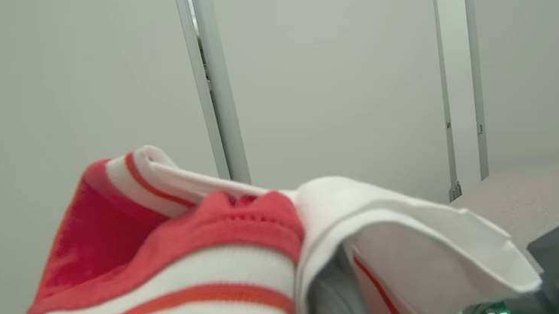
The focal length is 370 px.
Prompt: distance camera the spot at pixel (179, 36)
Use cm. No need to be exact.
Response: 72

Prompt: Which is the far one, the spot at pixel (476, 100) or the spot at pixel (162, 118)?
Response: spot at pixel (476, 100)

Prompt: What distance separates the spot at pixel (372, 131) from the camera, in cm? No need to be exact.
Response: 113

Prompt: Depth reading at the spot at pixel (422, 17), in cm? No need to be exact.
Response: 135

Prompt: Depth to the spot at pixel (454, 76), please. Use cm. No need to be exact.
Response: 140

